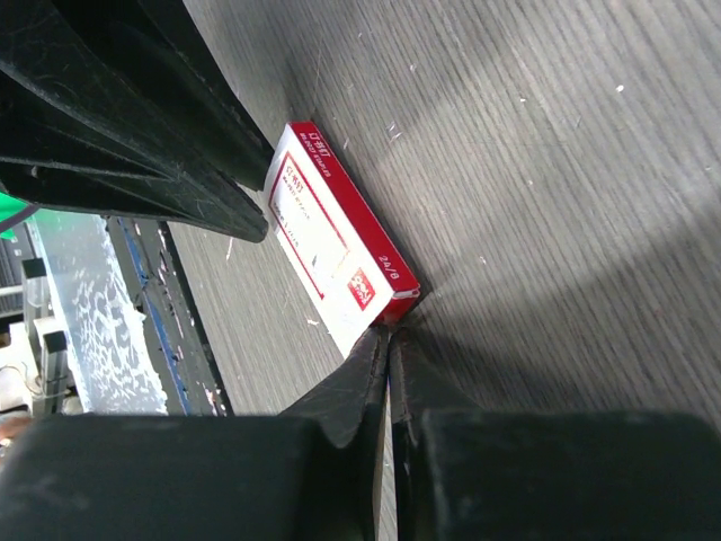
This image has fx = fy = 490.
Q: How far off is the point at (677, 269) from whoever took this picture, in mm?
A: That's 86 millimetres.
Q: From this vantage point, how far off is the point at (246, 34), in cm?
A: Roughly 18.9 centimetres.
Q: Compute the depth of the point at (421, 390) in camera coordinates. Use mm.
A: Looks like 91 millimetres.
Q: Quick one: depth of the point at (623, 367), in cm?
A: 9.7 centimetres or so.
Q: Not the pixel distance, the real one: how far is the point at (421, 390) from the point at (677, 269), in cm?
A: I'd say 5.3 centimetres.
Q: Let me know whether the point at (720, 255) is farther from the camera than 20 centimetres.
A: no
